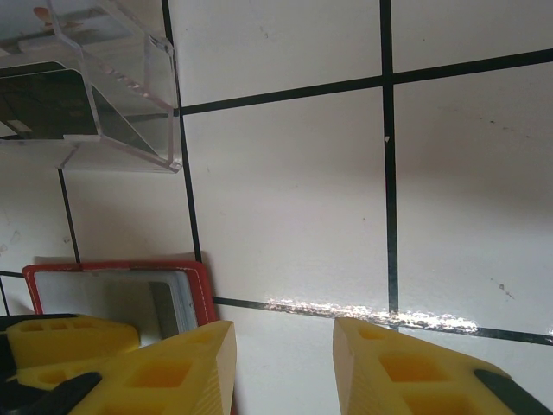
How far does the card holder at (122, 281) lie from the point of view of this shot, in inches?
approximately 7.8 inches
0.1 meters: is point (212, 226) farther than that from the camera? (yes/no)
yes
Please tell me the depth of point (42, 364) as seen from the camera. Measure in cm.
approximately 16.7 centimeters
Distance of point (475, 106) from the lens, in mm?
approximately 120 millimeters
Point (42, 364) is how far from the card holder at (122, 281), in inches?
approximately 2.1 inches
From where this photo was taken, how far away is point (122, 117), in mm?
approximately 143 millimeters
